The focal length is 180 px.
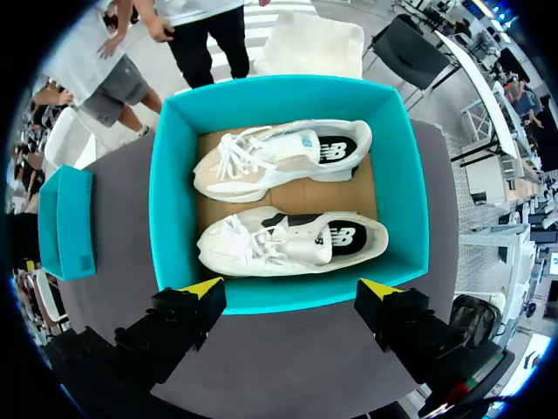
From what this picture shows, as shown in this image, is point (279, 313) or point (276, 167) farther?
point (279, 313)

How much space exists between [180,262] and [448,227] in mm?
614

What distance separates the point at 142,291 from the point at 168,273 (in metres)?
0.237

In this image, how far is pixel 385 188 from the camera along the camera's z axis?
1.003 feet

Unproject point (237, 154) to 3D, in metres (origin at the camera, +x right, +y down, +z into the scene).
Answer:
(-0.072, -0.082, 0.233)

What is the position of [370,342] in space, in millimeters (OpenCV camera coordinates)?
(191, 308, 334)

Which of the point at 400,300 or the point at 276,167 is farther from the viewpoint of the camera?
the point at 276,167

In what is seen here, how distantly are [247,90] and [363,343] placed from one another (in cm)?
55.2

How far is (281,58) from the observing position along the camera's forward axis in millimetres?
695

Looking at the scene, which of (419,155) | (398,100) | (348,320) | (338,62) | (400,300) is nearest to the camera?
(400,300)

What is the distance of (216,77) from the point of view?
109.3cm

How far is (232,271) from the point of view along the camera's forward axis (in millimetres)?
254

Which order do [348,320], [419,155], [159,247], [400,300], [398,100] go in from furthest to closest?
[419,155], [348,320], [398,100], [159,247], [400,300]

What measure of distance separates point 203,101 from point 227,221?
0.190 metres

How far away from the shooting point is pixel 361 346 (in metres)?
0.332

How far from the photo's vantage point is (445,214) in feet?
1.204

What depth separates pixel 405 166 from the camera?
0.786 feet

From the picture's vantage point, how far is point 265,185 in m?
0.269

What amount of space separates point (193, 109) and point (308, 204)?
0.263m

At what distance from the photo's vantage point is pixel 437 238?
36.1 centimetres

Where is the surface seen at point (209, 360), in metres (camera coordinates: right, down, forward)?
(-0.194, 0.348, 0.301)

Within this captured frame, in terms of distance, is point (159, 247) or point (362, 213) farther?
point (362, 213)

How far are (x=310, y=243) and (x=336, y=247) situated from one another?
0.073 meters
